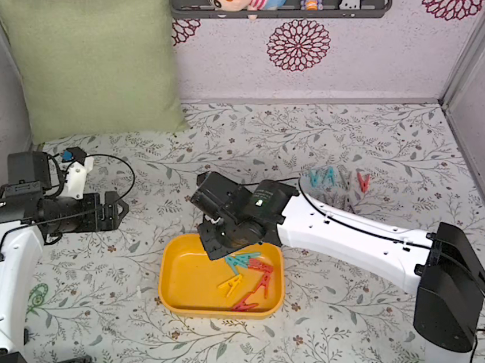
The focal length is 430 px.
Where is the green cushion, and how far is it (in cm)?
(121, 38), 96.7 cm
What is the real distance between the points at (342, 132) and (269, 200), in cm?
65.8
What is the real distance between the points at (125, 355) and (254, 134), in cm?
62.1
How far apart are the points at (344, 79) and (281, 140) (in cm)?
28.1
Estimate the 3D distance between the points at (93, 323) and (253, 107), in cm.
69.1
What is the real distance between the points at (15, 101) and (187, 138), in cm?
45.6
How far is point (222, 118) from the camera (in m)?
1.206
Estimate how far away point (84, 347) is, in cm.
82.3
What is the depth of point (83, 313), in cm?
86.3
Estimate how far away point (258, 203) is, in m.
0.583
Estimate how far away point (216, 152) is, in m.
1.132
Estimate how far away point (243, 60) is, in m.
1.190
